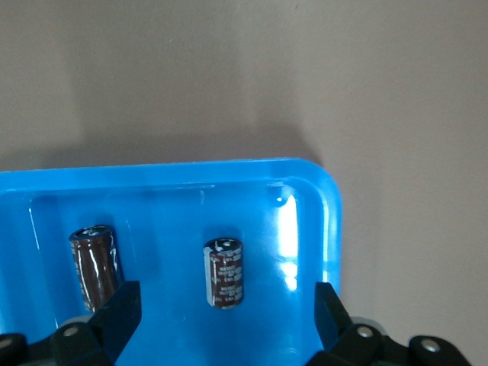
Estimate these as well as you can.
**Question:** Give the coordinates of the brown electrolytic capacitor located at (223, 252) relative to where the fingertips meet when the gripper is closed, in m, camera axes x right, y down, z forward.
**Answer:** (-0.007, -0.015, 0.049)

